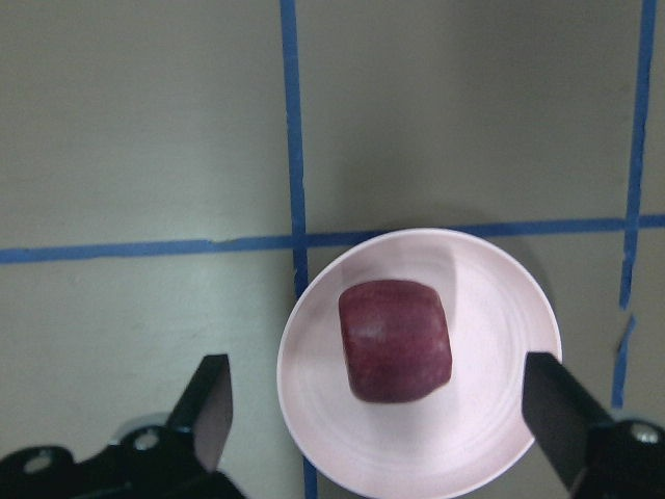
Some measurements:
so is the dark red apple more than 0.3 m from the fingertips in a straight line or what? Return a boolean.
false
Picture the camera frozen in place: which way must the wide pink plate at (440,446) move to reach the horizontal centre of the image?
left
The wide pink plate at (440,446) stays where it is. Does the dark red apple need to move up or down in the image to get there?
down
